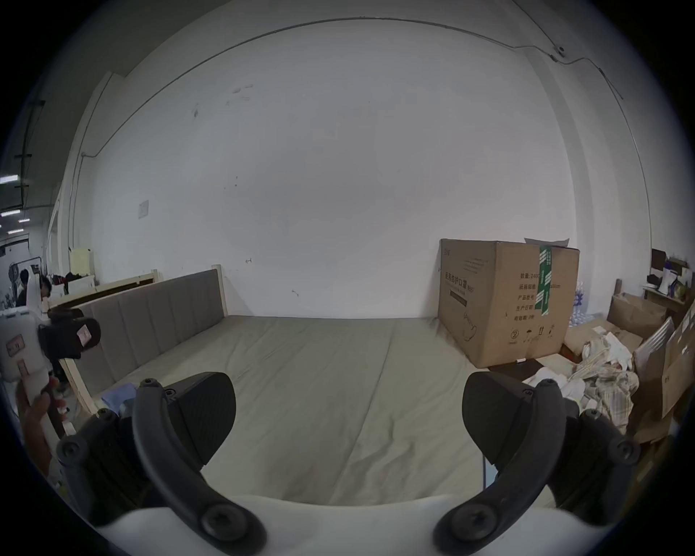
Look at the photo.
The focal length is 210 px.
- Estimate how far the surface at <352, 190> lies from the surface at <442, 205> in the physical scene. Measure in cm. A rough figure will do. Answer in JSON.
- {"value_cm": 56}
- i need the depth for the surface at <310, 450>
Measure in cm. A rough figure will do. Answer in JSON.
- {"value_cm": 38}
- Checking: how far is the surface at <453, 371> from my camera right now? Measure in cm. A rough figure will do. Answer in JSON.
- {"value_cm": 66}
